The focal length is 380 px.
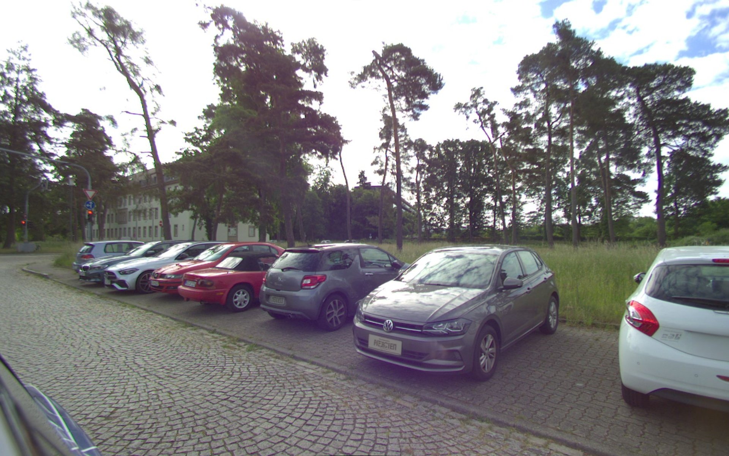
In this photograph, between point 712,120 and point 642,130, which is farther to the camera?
point 642,130

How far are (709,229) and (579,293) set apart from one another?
3310 inches

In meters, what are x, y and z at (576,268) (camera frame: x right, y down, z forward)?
(5.83, 1.09, 10.13)

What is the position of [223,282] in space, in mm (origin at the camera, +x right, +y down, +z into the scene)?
(-2809, 1125, 7831)

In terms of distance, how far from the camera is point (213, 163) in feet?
61.6

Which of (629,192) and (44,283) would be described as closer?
(44,283)

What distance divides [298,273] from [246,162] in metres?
14.7

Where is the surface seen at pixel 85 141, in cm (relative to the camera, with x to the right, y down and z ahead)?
(-3473, -1049, 4806)

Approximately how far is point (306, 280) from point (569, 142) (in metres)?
35.2

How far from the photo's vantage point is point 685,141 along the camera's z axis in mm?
38872

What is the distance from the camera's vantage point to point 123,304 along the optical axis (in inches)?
370

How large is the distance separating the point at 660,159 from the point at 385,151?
35.9 m

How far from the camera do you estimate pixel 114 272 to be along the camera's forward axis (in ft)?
35.2

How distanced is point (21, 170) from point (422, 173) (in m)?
51.1

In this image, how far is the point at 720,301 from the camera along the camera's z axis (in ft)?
9.77

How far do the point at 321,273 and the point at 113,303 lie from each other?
6610 mm

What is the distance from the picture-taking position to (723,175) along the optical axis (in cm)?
3560

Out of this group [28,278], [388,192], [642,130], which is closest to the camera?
[28,278]

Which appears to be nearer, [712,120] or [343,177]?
[712,120]

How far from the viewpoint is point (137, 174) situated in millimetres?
34109

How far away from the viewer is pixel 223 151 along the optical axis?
18846 mm

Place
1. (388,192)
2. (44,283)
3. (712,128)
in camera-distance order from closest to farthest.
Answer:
1. (44,283)
2. (712,128)
3. (388,192)

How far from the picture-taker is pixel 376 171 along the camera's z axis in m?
64.8
